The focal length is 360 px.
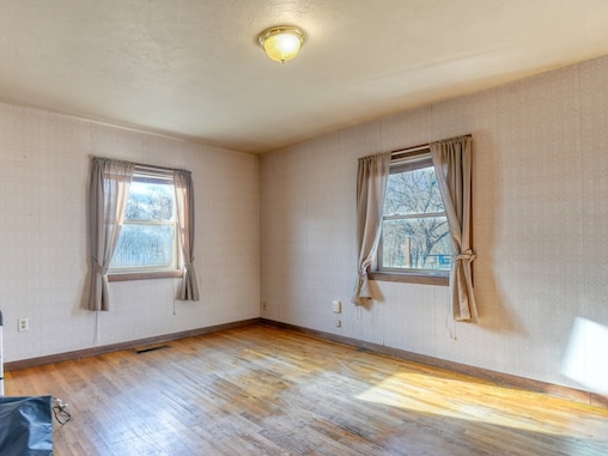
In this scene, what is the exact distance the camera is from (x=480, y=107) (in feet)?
11.7

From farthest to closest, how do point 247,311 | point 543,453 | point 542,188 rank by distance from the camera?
point 247,311
point 542,188
point 543,453

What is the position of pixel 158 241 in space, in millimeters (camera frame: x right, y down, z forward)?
(-1874, 169, 4531)

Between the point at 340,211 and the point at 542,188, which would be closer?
the point at 542,188

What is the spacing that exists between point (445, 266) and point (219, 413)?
2537 mm

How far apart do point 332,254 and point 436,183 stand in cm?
150

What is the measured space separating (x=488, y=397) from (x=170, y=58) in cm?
360

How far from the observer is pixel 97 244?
3.84m

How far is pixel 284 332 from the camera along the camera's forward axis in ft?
16.6

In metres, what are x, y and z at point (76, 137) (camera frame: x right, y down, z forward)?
(-2.51, -1.00, 3.83)

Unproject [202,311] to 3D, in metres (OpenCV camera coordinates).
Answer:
(-1.40, 1.15, 4.90)

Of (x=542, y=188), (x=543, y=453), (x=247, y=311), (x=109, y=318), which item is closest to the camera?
(x=543, y=453)

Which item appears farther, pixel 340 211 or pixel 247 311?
pixel 247 311

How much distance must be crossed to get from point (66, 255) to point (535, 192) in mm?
4559

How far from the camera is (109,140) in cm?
408

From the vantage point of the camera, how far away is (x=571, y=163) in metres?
3.10

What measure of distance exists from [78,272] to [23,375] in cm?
109

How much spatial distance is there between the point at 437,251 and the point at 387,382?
140 cm

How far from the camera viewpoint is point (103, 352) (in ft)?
12.9

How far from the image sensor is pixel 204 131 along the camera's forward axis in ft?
14.5

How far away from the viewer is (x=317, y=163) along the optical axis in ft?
16.0

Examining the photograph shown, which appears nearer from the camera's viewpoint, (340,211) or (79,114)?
(79,114)

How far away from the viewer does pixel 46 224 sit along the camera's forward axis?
3.60 metres
